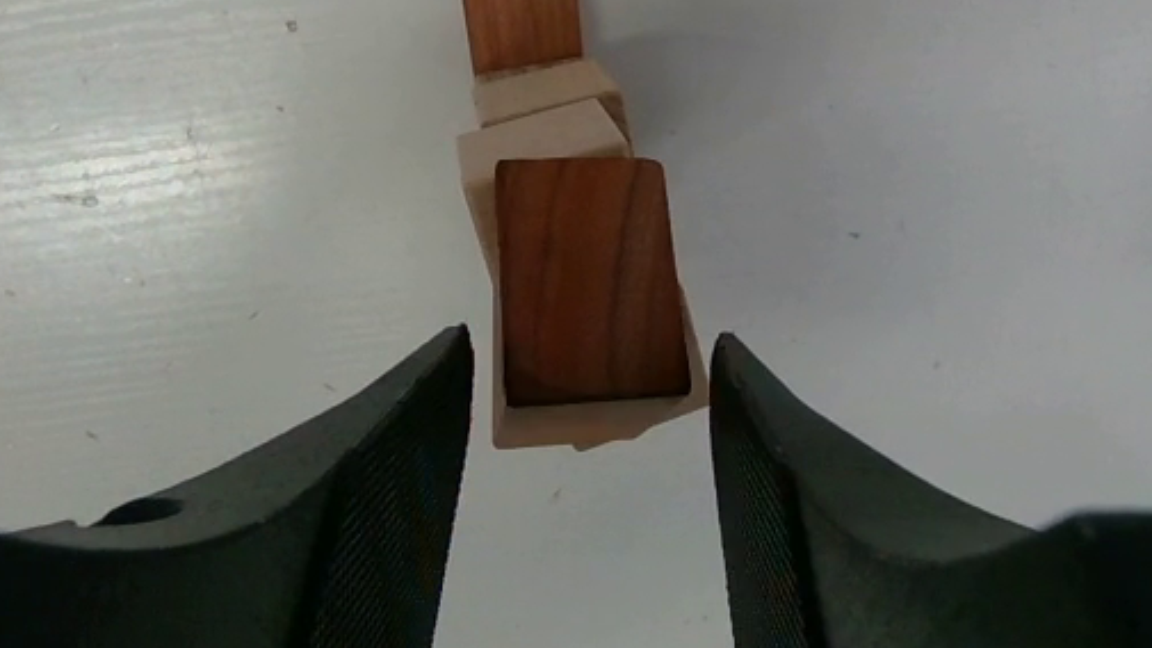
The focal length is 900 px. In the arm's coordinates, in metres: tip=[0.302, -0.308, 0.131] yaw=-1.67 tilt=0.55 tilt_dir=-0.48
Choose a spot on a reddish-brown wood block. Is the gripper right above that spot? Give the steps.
Reddish-brown wood block: pixel (587, 254)
Where the gripper would land: (586, 344)
Gap right in the picture ~ 0.001 m
Gap up in the picture ~ 0.015 m
Picture right, in the arm's axes = (cos(yaw), sin(yaw)) = (cos(-1.67), sin(-1.67)) = (-0.099, -0.995)
Picture up, in the arm's axes = (-sin(yaw), cos(yaw)) = (0.995, -0.099)
Move = gap right * picture right + gap up * picture up = 0.001 * (-0.099, -0.995) + 0.015 * (0.995, -0.099) = (0.015, -0.002) m
New position = tip + move = (0.302, -0.308) + (0.015, -0.002) = (0.317, -0.310) m
Distance to move = sqrt(0.015**2 + (-0.002)**2) = 0.015 m
Lined up (within 0.02 m)? 0.015 < 0.02, so yes
